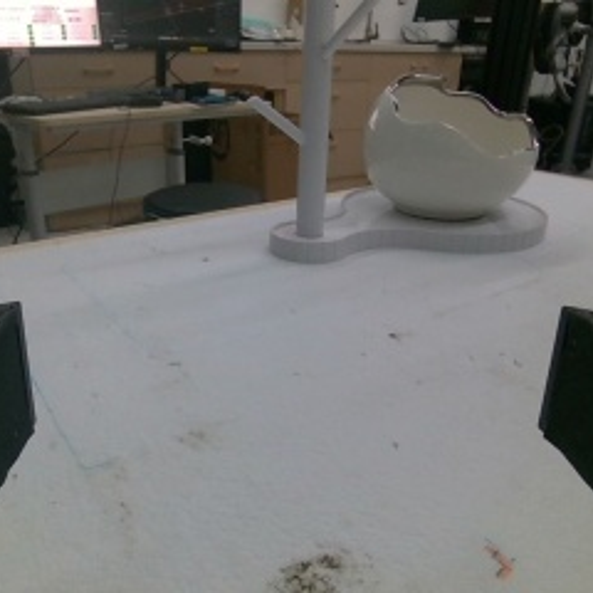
### what is distance of the egg-shaped white bowl at column 453, row 149 to the camera
Answer in a sentence.
From where the picture was taken, the egg-shaped white bowl at column 453, row 149 is about 38.6 centimeters away.

### The egg-shaped white bowl at column 453, row 149 less wide than 9 centimeters? (yes/no)
no

